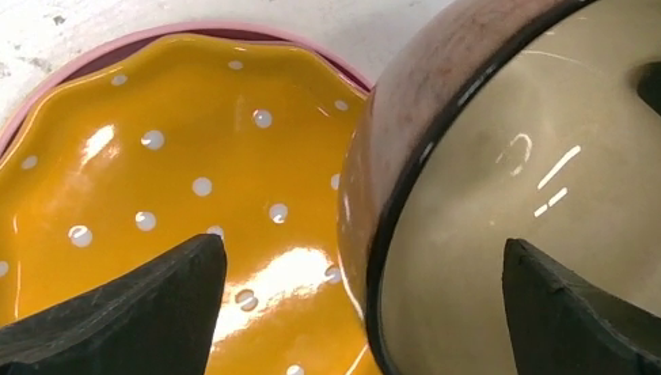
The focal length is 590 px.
Query: Between the spot at (217, 294) and the spot at (568, 258), which is further from where the shot was taken?
Result: spot at (568, 258)
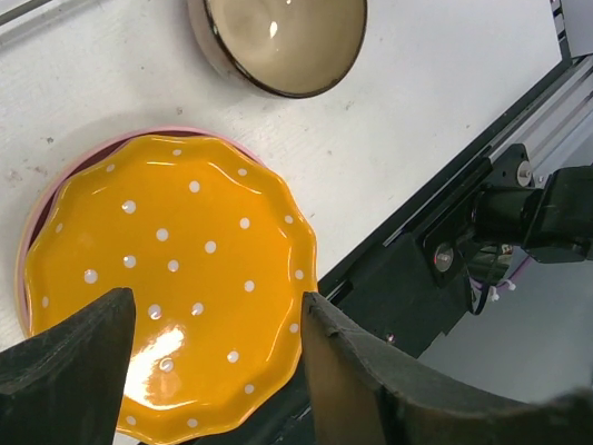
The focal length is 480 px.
Query: Between the spot at (389, 340) and the spot at (214, 151), which is further from where the shot was taken?
Result: spot at (389, 340)
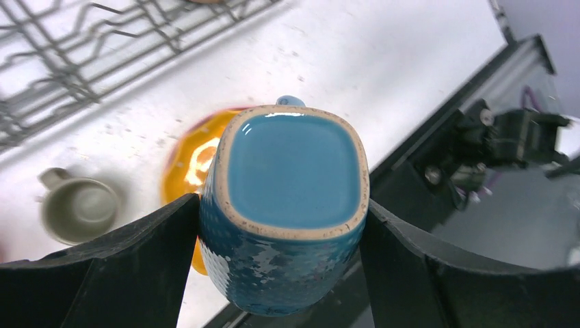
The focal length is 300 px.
Query: Between the spot at (76, 202) and the spot at (380, 282), which is further from where the shot was taken?
Result: spot at (76, 202)
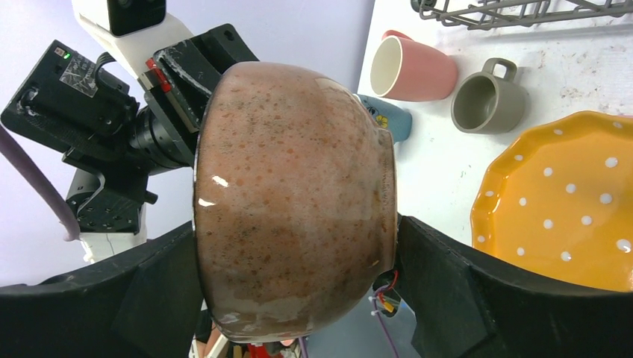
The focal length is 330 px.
Query: Between the spot at (147, 315) and the spot at (333, 137), which is further from where the shot was taken?
Result: spot at (333, 137)
